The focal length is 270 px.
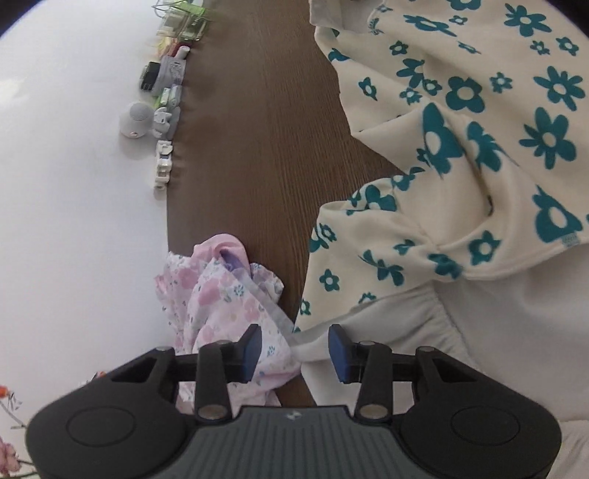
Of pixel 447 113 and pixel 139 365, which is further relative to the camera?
pixel 447 113

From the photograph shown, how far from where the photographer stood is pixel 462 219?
11.1cm

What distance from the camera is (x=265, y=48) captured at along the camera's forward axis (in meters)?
0.254

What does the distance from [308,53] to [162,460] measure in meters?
0.292

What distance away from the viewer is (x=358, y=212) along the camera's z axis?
14.7cm

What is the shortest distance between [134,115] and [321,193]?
49.0cm

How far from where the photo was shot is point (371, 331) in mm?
155

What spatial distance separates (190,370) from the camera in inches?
3.56

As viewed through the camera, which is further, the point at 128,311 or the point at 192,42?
the point at 192,42

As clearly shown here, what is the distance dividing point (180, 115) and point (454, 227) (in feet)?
1.877

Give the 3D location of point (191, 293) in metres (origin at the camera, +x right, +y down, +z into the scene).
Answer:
(-0.100, 0.027, 0.253)

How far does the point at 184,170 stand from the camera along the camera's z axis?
437 millimetres

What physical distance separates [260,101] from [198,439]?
0.999ft

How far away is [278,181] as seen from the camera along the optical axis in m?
0.239

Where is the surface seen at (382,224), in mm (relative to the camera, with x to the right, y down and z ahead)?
(45, -21, 135)

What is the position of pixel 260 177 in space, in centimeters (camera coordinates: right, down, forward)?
(-3.4, -8.7, 26.0)

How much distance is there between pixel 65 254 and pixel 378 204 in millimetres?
518

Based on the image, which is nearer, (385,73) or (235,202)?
(385,73)

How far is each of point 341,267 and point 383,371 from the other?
94 millimetres

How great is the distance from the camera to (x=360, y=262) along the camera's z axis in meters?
0.158

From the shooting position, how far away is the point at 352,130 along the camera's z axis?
0.163 m

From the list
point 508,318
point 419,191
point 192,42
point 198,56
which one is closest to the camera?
point 508,318

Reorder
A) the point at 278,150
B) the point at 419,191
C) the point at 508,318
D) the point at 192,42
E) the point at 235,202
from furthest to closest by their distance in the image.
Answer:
1. the point at 192,42
2. the point at 235,202
3. the point at 278,150
4. the point at 419,191
5. the point at 508,318
